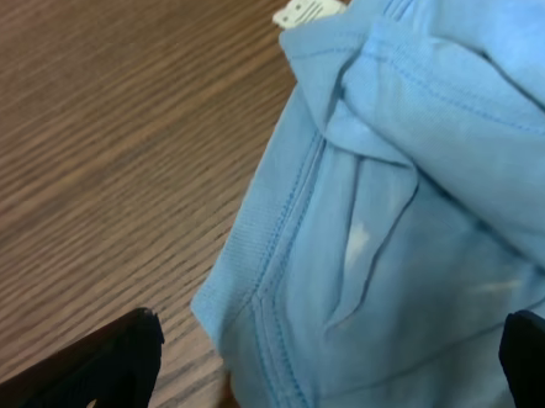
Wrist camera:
1. Which direction, right or left, gets the fabric @ x=491, y=180 over to the small white tag @ x=313, y=5?
Left.
2. Would the fingertips undershoot the level of the fabric @ x=491, y=180 were the gripper moved 3 cm forward along its axis? (Y/N)
Y.
3. When the fabric @ x=491, y=180 is moved to the small white tag @ x=313, y=5, is the motion up or down in the image?
Up.
